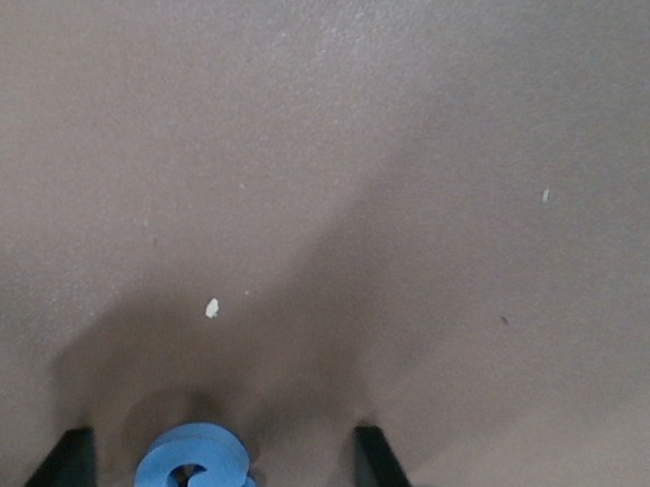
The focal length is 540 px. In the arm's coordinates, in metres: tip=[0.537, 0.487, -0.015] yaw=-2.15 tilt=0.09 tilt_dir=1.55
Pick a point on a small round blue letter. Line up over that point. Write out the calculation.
Small round blue letter: pixel (194, 484)
Spot straight below the gripper: (222, 445)
Error right in the image ≈ -0.005 m
Error up in the image ≈ -0.001 m
Image right, in the arm's axes = (cos(yaw), sin(yaw)) = (cos(-2.15), sin(-2.15)) = (-0.547, -0.837)
Image up, in the arm's axes = (-sin(yaw), cos(yaw)) = (0.837, -0.547)
Move = error right × image right + error up × image up = -0.005 × (-0.547, -0.837) + (-0.001) × (0.837, -0.547) = (0.002, 0.005) m
New position = tip + move = (0.537, 0.487) + (0.002, 0.005) = (0.539, 0.492) m
Distance to move = √(0.002² + 0.005²) = 0.005 m
Already lined up (within 0.02 m)? 0.005 < 0.02, so yes
